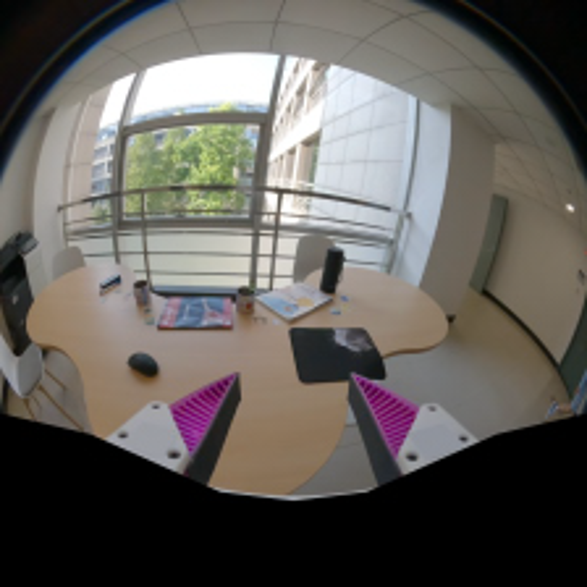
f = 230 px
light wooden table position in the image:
column 250, row 394
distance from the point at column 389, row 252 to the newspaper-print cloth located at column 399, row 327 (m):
No newspaper-print cloth in view.
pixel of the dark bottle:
column 331, row 268
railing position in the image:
column 237, row 224
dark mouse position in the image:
column 142, row 365
